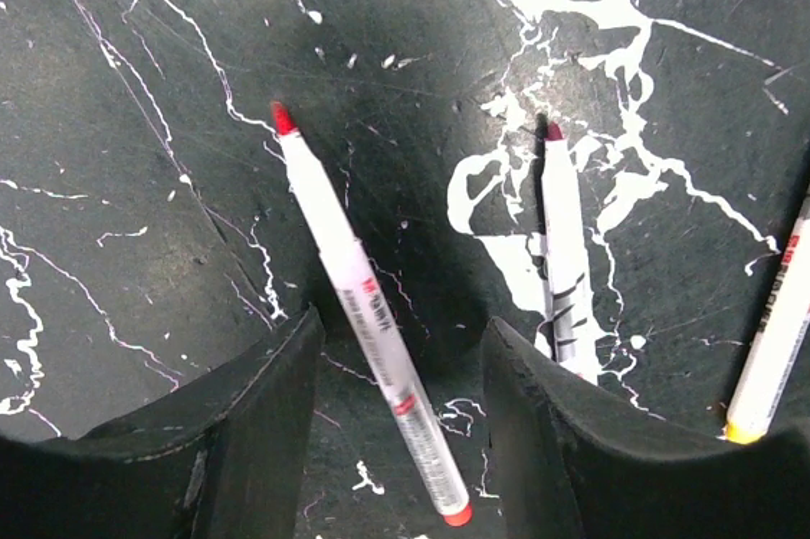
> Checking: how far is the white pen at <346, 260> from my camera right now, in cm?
13.6 cm.
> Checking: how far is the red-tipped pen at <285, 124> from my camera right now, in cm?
12.6 cm.
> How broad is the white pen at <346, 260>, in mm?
About 10 mm, judging by the image.
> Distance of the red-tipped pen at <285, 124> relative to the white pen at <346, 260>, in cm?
That's roughly 3.5 cm.
